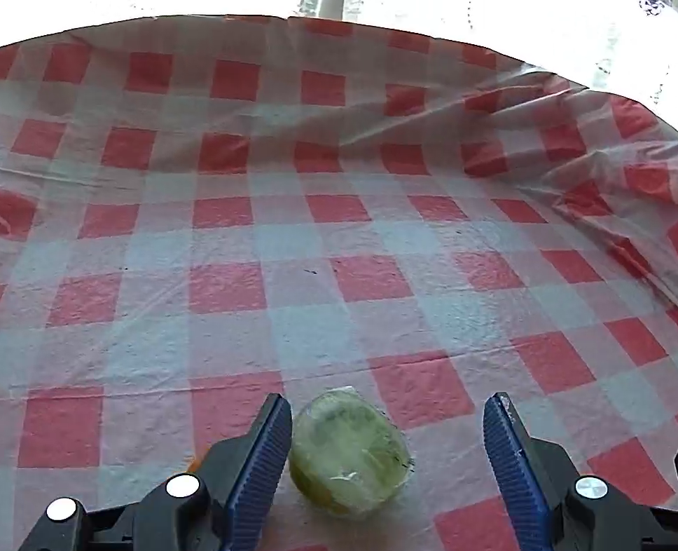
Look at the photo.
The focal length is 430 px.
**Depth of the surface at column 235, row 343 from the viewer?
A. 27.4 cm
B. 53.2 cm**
A

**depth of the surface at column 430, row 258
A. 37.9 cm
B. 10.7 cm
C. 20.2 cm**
A

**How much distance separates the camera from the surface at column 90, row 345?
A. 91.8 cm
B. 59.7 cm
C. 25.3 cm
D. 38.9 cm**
C

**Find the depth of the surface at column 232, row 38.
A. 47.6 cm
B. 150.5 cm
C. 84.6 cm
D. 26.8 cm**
A

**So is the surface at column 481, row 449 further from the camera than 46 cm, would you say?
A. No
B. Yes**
A

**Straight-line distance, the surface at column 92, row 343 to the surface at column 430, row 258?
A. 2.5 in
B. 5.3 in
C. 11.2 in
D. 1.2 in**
C

